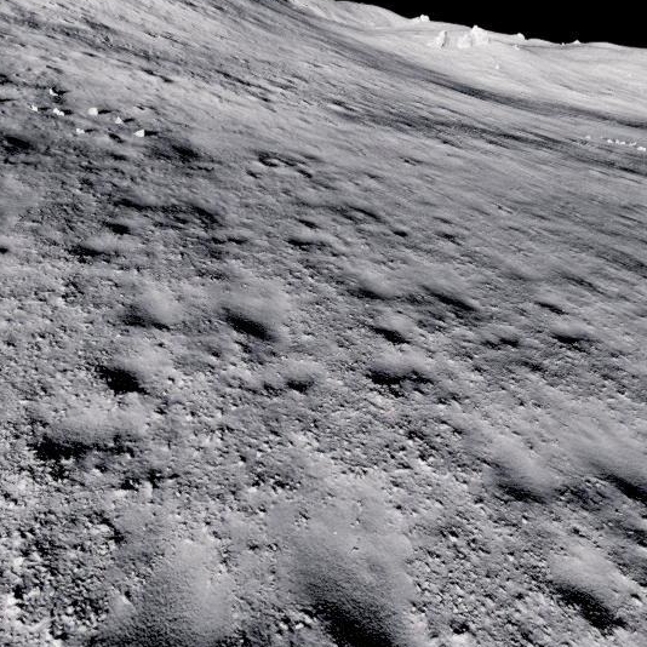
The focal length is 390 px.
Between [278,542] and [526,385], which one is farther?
[526,385]

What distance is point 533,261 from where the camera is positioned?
32.3ft

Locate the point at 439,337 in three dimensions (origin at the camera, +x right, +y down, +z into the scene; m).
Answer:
(2.07, 0.24, 6.85)

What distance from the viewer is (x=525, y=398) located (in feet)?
19.7

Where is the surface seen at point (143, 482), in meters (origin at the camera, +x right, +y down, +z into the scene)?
(-1.89, 1.67, 4.20)

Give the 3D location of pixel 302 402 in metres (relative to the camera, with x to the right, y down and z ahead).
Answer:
(-0.28, 1.07, 5.30)

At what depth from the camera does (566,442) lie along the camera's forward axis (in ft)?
17.9

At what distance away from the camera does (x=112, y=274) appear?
22.2 feet

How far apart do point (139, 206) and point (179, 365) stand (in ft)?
16.6

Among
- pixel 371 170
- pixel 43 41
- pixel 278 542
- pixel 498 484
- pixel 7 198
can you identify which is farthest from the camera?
pixel 43 41

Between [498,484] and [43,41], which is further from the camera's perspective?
[43,41]

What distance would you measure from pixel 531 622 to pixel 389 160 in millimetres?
14305

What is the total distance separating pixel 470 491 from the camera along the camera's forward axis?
184 inches

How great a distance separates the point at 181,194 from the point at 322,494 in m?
8.07

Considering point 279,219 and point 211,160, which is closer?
point 279,219

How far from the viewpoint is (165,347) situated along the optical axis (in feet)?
18.7

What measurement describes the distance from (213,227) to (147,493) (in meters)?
5.96

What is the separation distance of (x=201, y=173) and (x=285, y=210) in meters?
2.88

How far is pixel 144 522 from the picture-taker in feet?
12.8

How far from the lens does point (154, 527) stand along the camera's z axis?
3.89 metres

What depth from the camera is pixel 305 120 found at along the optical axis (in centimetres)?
1735

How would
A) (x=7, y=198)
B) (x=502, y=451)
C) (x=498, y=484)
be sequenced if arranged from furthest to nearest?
1. (x=7, y=198)
2. (x=502, y=451)
3. (x=498, y=484)

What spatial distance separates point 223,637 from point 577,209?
16095 millimetres
